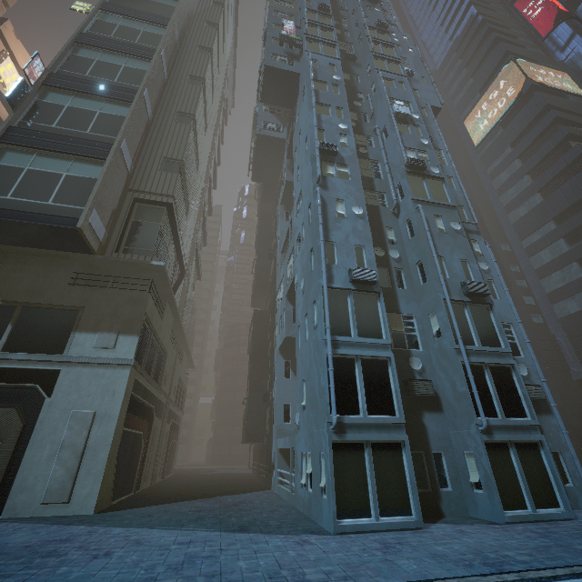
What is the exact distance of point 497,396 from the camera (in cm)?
1208

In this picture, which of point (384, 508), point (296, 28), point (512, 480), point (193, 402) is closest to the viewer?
point (384, 508)

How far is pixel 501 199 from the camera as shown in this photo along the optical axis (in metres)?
36.0

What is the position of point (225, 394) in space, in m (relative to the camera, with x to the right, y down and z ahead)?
(-12.62, 20.03, 56.47)

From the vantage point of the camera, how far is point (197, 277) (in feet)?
132

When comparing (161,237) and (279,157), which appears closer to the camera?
(161,237)

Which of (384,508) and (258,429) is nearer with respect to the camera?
(384,508)

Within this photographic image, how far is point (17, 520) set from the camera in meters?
10.8

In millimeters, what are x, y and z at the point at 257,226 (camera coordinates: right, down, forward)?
(-4313, -8331, 37812)

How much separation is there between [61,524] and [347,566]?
1027 cm

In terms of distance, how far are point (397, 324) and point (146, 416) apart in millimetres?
16563

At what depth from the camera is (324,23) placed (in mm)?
26359

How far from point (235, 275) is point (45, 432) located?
6277 centimetres

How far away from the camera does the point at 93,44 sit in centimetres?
2216

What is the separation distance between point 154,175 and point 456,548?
966 inches

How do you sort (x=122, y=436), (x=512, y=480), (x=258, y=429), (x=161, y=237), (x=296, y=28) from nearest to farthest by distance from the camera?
(x=512, y=480), (x=122, y=436), (x=161, y=237), (x=258, y=429), (x=296, y=28)

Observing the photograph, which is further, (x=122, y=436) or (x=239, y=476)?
(x=239, y=476)

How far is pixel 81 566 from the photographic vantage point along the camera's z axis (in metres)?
6.36

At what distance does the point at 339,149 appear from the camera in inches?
705

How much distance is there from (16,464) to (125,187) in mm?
15854

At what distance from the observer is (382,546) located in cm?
764

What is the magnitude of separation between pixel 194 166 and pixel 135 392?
66.7ft

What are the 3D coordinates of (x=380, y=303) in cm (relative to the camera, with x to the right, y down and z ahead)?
(403, 55, 1309)
